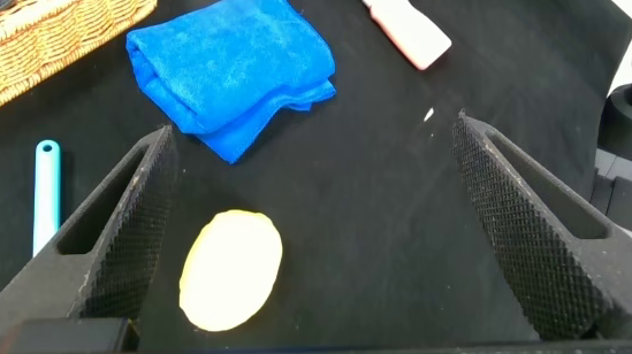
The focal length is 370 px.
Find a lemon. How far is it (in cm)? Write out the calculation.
Pixel: (229, 268)
Edges: (212, 331), (248, 211)
Size in pixels = √((248 − 212)² + (331 − 211)²) = 125 px
Real size ≈ 7.7 cm
Distance = focal length × real size ÷ size in pixels = 370 × 7.7 ÷ 125 = 22.8 cm
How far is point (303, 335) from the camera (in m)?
0.27
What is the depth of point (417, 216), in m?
0.34
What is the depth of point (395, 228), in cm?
32.6
